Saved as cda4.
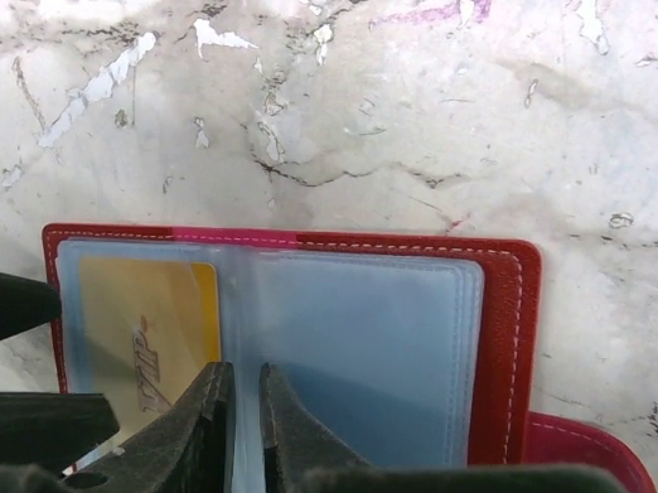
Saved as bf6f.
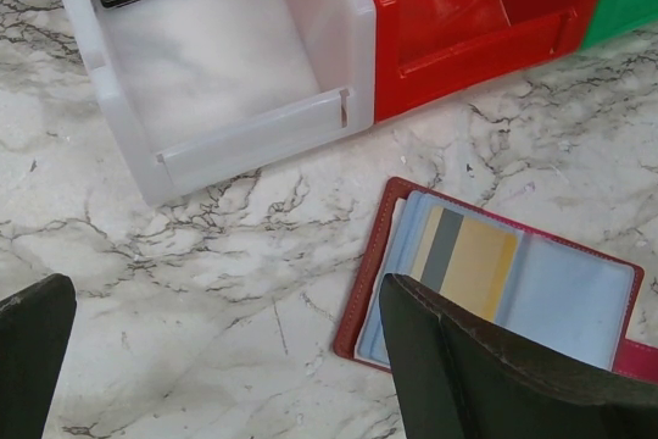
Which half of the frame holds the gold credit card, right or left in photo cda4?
left

